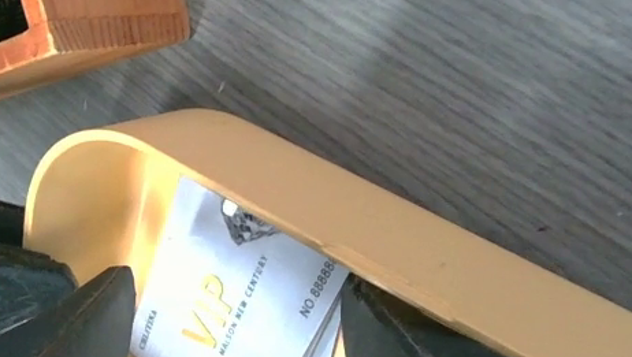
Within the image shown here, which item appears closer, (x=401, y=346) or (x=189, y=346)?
(x=401, y=346)

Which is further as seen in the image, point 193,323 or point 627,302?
point 193,323

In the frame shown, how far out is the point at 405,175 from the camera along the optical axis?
0.470 feet

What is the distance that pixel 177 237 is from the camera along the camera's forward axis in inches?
6.62

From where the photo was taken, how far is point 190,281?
17.0 cm

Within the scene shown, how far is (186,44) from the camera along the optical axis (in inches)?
6.48

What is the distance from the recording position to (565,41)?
12.1cm

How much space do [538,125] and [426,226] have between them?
0.099ft

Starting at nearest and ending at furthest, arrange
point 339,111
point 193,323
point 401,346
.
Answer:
point 401,346 → point 339,111 → point 193,323

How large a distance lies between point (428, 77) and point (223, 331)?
9.0cm

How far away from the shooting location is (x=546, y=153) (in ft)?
0.419

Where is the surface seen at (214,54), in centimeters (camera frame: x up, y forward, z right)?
(3.4, 16.1, -2.8)

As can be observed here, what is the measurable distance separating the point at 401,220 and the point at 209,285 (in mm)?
66

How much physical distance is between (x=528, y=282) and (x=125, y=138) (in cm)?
9.0

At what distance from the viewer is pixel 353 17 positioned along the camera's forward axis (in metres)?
0.140

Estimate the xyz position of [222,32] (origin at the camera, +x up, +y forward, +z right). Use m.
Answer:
(0.039, 0.158, -0.025)

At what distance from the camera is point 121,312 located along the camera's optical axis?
129 mm

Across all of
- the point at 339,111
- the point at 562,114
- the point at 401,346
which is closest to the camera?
the point at 401,346

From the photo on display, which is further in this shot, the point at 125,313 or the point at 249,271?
the point at 249,271

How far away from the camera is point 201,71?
16.4 cm

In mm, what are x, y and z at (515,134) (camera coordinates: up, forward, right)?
(9, 130, 41)

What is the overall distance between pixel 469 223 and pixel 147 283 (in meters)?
0.097
